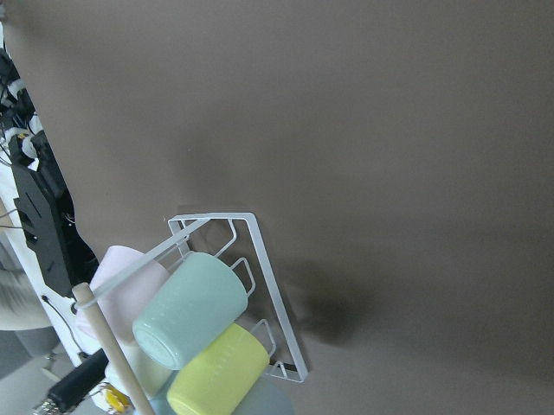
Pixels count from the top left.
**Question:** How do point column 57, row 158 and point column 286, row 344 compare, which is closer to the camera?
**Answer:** point column 286, row 344

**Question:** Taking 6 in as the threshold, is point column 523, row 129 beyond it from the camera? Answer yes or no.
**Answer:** yes

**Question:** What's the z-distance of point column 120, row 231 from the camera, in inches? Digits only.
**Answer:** 23.8

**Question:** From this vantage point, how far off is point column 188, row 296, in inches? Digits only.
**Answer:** 13.5

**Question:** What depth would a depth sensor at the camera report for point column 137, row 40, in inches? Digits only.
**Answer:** 16.5

